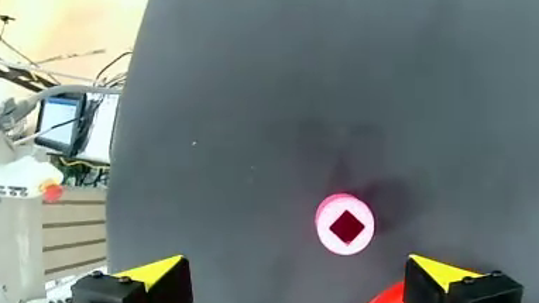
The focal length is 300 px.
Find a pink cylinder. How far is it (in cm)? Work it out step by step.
Position in the image: (344, 221)
Opposite edges: (322, 202), (366, 246)
Span in pixels = sqrt((366 - 322)**2 + (246 - 202)**2) = 62 px
Physical span ~ 3.9 cm
Depth = focal length * physical span / span in pixels = 300 * 3.9 / 62 = 18.9 cm
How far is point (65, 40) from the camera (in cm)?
114.4
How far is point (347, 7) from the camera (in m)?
0.253
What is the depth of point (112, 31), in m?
1.126
